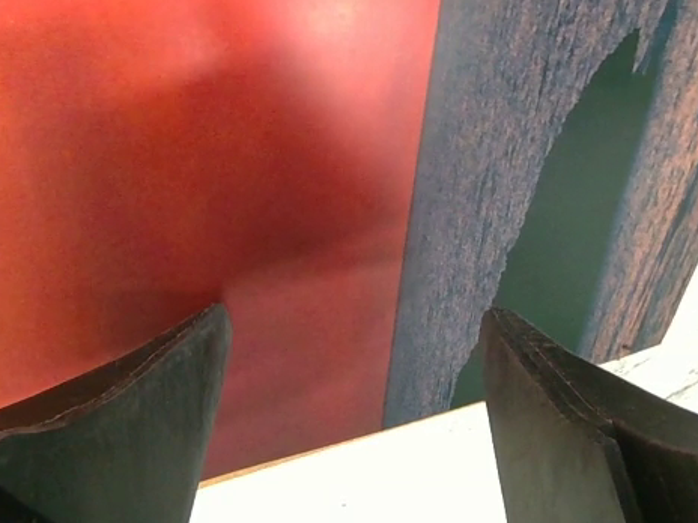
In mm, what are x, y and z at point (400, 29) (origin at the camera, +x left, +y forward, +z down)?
(-11, 127, -51)

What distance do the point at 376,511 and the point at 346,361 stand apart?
0.10 m

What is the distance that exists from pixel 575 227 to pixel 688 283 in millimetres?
89

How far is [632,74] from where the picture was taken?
0.16 m

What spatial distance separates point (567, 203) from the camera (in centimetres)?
18.0

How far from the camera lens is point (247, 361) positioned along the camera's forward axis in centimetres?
16.6

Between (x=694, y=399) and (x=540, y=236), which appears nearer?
(x=540, y=236)

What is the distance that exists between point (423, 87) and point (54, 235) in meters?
0.09

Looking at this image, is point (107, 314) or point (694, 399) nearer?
point (107, 314)

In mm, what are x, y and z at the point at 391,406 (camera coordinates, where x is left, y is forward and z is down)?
(-15, 206, 51)

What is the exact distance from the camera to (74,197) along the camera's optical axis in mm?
123

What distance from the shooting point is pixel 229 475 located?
19.6 centimetres

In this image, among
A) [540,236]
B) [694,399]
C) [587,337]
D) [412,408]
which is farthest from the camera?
[694,399]

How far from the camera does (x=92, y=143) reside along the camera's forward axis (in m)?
0.12

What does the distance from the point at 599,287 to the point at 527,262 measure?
0.04 metres

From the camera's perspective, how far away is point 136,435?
0.308 feet

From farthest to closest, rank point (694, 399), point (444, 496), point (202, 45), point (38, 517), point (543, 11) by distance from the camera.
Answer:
point (694, 399), point (444, 496), point (543, 11), point (202, 45), point (38, 517)

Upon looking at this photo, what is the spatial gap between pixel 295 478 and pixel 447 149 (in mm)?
132

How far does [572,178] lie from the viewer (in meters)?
0.17

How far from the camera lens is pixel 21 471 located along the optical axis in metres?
0.07

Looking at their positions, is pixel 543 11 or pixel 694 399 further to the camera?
pixel 694 399

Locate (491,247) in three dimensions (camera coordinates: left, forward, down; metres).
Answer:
(-0.044, 0.179, -0.004)

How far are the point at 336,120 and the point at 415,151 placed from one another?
0.94 inches
